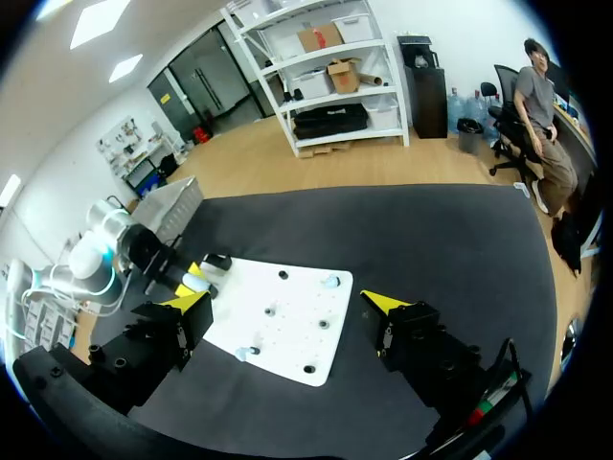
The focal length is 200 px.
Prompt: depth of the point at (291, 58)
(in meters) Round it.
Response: Relative to the camera, the point at (291, 58) sits at a depth of 1.3 m.

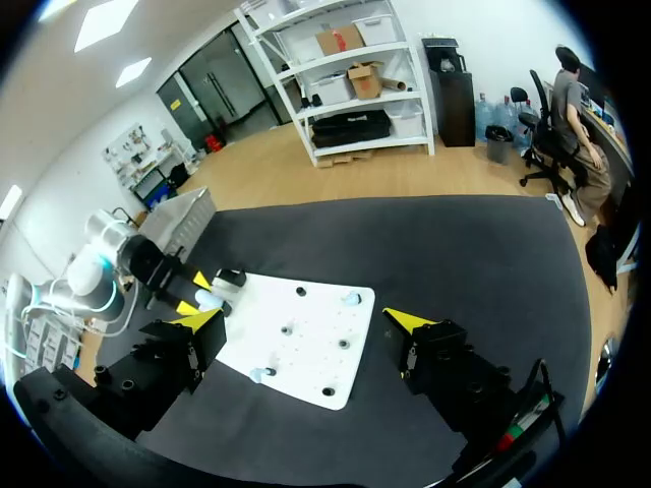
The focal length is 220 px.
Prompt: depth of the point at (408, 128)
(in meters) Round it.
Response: Relative to the camera, the point at (408, 128) sits at a depth of 1.5 m.

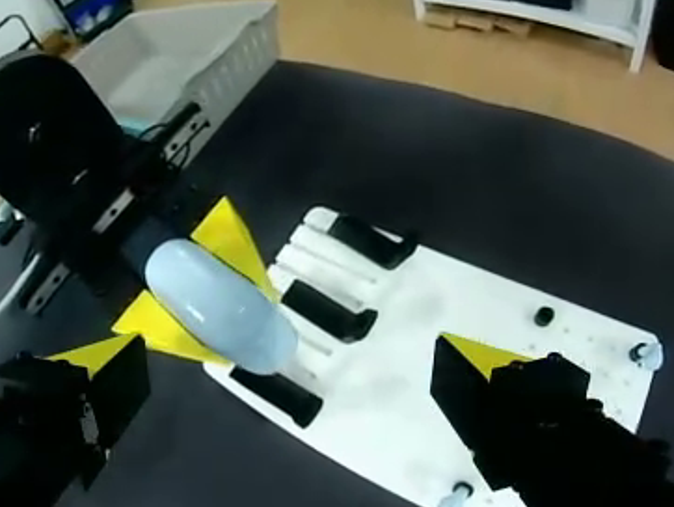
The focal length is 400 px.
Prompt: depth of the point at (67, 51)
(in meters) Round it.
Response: Relative to the camera, the point at (67, 51) sits at a depth of 2.7 m.

